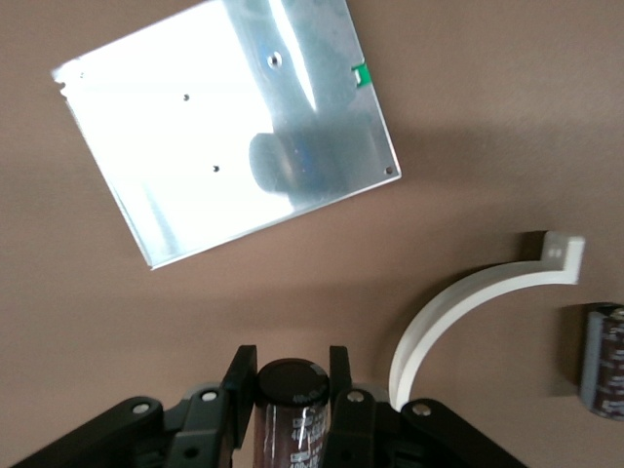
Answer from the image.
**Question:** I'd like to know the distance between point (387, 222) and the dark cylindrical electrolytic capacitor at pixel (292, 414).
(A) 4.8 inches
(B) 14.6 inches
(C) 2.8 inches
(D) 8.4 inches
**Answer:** (A)

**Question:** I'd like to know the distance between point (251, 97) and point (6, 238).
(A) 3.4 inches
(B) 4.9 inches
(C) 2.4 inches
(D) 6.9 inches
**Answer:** (D)

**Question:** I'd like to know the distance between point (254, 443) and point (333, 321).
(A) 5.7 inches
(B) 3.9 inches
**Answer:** (B)

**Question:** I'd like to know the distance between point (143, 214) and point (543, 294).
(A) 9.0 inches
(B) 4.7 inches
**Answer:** (A)

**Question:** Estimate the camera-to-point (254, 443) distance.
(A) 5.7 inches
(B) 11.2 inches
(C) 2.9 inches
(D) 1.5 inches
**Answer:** (A)

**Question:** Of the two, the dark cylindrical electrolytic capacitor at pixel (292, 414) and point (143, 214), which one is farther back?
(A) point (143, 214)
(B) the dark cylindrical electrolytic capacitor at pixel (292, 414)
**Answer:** (A)

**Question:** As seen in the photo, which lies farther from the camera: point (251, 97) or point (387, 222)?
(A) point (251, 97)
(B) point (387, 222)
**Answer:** (B)

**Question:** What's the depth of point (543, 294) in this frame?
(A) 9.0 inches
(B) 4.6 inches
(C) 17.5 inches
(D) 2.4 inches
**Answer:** (A)

